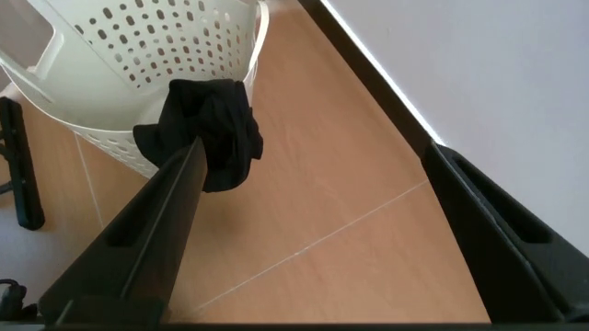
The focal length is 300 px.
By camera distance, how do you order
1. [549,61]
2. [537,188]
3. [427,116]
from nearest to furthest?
[549,61], [537,188], [427,116]

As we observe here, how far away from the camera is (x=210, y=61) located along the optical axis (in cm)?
72.9

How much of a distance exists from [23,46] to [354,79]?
2.886 feet

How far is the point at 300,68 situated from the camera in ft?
2.817

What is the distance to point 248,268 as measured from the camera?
633 millimetres

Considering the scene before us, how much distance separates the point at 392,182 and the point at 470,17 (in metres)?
0.383

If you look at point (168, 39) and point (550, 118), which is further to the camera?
point (168, 39)

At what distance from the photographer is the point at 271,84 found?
2.720ft

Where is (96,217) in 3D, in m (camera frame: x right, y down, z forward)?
(-0.433, 0.116, 0.645)

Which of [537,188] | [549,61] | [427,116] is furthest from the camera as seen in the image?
[427,116]

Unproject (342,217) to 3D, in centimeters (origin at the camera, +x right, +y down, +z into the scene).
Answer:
(11.6, 12.2, 69.2)

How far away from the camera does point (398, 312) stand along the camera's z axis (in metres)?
0.619

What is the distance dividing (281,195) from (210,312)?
0.940 feet

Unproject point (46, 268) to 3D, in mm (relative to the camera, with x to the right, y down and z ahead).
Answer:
(-503, 213, 596)

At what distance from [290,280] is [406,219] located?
0.306 m

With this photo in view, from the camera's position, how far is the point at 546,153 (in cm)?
49.9

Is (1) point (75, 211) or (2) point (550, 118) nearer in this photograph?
(2) point (550, 118)

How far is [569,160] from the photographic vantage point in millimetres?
474

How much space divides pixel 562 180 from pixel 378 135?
0.383 metres

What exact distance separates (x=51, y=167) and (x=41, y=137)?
0.092 meters

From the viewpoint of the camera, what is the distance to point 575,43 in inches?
15.49

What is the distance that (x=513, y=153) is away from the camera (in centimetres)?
55.2
